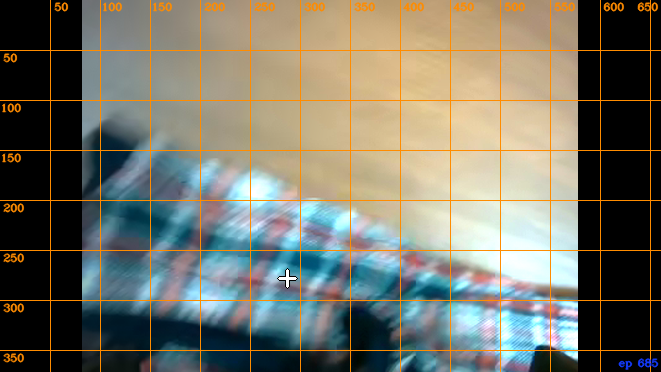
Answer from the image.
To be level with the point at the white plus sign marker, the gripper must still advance 13.6 cm.
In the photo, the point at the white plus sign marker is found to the left of the gripper.
